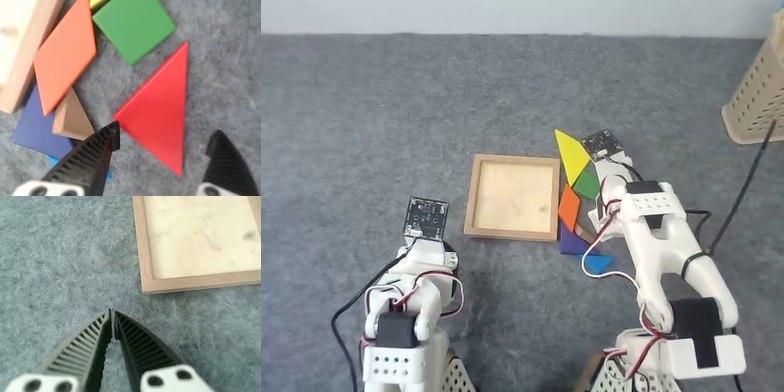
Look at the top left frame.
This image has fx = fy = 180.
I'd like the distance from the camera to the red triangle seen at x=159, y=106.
12.4 centimeters.
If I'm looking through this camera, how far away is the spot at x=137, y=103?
12.4 centimeters.
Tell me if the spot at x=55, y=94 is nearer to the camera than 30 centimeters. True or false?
True.
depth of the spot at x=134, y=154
14.0 centimeters.
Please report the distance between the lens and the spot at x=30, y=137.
12.3 centimeters.
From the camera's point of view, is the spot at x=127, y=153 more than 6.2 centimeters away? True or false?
True.
